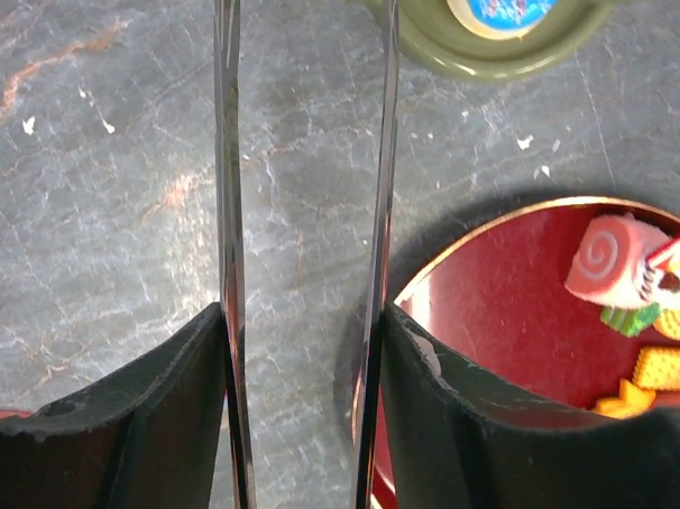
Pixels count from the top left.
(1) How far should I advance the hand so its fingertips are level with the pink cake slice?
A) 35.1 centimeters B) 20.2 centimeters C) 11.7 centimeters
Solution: C
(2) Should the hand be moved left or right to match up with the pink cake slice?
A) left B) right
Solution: B
